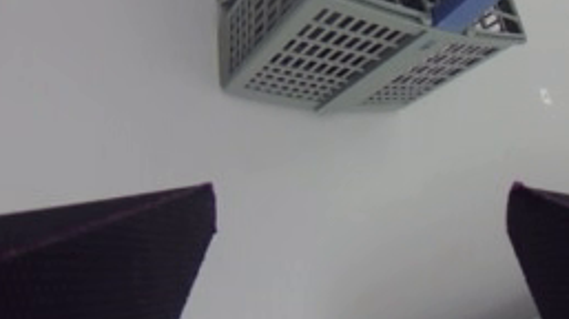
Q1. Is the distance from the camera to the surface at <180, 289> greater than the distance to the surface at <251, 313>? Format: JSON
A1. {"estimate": false}

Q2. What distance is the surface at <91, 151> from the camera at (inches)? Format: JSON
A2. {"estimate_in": 10.0}

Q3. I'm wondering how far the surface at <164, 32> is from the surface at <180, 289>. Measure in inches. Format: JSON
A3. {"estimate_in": 9.0}

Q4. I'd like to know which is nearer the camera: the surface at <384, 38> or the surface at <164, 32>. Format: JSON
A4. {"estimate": "surface at <384, 38>"}

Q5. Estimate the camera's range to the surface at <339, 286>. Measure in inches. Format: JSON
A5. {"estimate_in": 11.8}

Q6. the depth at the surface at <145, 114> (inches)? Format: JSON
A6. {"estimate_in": 10.8}

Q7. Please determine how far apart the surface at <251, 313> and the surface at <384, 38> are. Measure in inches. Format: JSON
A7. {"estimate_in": 6.4}

